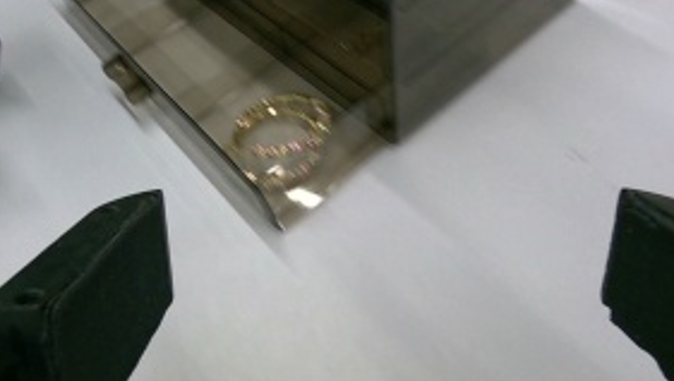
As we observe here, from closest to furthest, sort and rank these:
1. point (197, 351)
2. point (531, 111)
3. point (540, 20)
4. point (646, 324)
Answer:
point (646, 324) < point (197, 351) < point (531, 111) < point (540, 20)

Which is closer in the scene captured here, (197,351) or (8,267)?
(197,351)

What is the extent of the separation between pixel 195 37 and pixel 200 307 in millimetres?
161

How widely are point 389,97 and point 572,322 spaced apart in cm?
10.4

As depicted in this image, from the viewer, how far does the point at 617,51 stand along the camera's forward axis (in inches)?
9.57

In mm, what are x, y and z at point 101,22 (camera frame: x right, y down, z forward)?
(-141, -101, 309)

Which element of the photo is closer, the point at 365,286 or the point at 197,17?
the point at 365,286

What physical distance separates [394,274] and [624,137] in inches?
4.48

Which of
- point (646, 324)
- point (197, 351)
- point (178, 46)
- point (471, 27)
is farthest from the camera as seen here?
point (178, 46)

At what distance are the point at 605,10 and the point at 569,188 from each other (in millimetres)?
114

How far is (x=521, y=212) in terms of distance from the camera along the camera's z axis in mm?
202

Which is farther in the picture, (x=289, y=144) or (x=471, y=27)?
(x=289, y=144)

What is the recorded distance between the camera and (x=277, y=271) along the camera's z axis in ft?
0.661

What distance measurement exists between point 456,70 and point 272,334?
0.131 m

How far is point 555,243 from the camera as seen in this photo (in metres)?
0.193

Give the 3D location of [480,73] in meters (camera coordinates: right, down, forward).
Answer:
(0.066, -0.054, 0.239)

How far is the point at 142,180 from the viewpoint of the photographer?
0.777 ft

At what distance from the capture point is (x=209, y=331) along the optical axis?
191 mm

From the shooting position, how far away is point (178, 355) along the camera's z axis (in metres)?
0.187

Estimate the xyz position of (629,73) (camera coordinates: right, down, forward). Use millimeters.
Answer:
(133, -54, 235)

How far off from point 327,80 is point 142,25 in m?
0.131

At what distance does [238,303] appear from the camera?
19.6 centimetres

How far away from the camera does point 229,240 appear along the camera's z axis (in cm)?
21.2
